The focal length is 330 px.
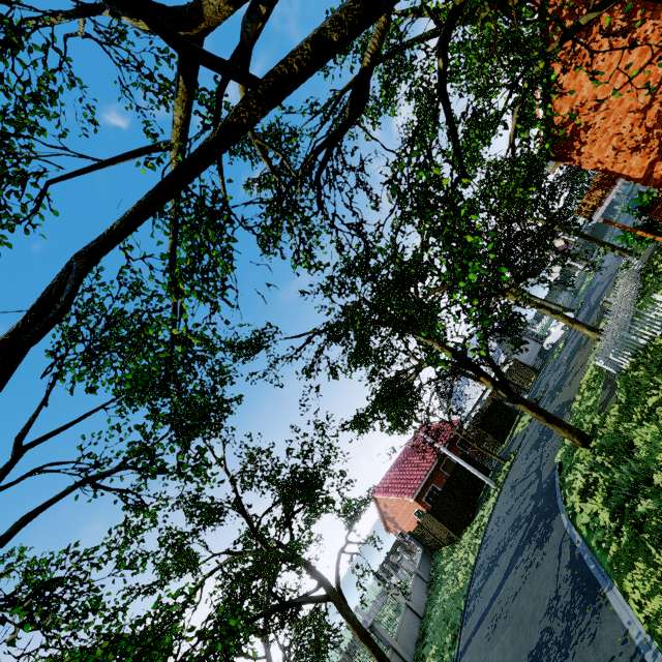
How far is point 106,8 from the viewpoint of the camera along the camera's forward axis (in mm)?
5242

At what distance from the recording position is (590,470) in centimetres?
1066

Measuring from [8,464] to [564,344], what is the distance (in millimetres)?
37684

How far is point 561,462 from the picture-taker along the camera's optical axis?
14.4m

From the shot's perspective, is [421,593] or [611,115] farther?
[421,593]

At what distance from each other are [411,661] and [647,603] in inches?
612

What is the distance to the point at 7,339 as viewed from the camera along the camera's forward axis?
3338 mm

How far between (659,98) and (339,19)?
16.7 metres

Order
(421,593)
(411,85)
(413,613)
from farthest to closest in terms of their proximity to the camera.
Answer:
(421,593) > (413,613) > (411,85)

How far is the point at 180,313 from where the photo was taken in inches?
336

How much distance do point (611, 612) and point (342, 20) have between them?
36.5ft

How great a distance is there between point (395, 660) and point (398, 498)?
1458 centimetres

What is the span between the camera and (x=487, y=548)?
54.3ft

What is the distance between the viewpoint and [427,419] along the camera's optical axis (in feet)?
148

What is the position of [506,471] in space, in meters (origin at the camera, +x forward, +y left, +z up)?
(22.48, -11.91, -9.52)

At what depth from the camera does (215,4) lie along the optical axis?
4.17 meters

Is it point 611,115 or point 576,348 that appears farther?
point 576,348

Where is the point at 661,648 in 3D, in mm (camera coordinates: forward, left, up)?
(5348, -5339, -5122)

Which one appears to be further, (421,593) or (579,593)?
(421,593)

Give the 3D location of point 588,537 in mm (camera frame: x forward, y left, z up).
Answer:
(9242, -7177, -5762)

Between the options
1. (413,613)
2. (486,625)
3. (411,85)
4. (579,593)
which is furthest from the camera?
(413,613)

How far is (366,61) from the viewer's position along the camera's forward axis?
158 inches

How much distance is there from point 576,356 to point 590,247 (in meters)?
50.7
